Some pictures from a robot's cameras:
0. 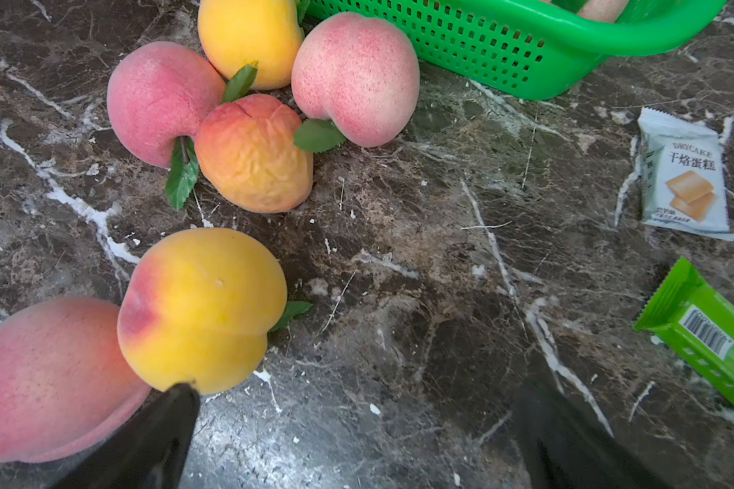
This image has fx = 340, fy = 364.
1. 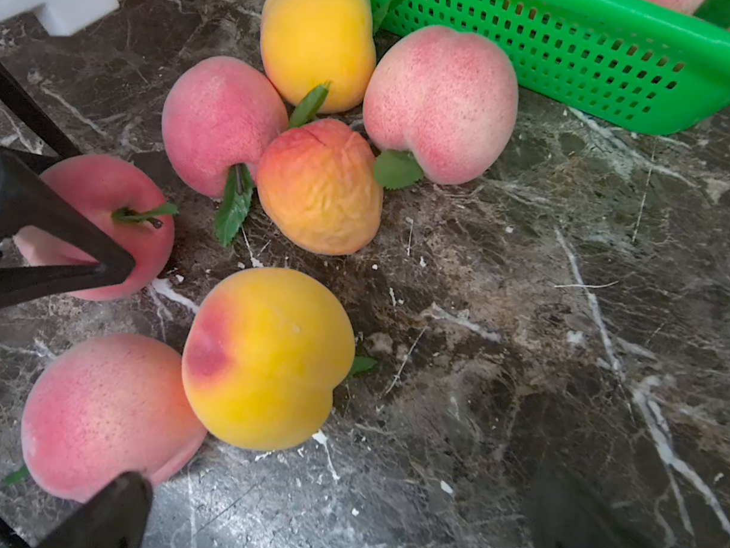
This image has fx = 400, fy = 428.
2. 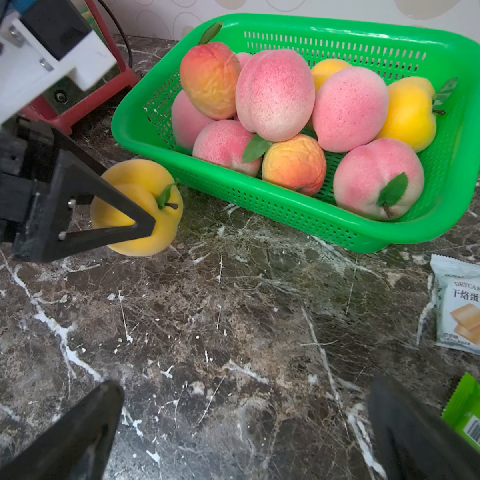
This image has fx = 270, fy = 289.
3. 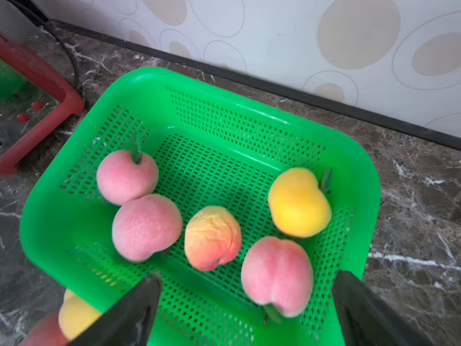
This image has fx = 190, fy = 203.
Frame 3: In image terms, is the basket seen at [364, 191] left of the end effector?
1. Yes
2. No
2
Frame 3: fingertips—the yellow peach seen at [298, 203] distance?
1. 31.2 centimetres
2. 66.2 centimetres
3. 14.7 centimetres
3
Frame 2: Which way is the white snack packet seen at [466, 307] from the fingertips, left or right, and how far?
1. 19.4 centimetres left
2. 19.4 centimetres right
2
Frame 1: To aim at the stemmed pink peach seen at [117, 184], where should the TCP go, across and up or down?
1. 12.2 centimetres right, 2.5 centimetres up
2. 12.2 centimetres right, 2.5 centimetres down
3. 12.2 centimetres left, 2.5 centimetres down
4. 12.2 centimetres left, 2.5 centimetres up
4
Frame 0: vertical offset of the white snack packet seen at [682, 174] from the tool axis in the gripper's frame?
0.6 centimetres up
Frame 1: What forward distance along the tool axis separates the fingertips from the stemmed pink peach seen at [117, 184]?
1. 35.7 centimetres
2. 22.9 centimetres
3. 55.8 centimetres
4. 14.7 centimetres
4
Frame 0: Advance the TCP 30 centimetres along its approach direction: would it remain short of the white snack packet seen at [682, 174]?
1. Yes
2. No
2
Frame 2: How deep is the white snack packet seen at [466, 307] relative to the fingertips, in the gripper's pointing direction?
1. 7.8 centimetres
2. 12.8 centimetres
2
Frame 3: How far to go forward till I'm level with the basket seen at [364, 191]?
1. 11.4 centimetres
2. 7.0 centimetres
1
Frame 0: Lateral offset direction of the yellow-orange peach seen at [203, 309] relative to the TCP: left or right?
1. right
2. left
2
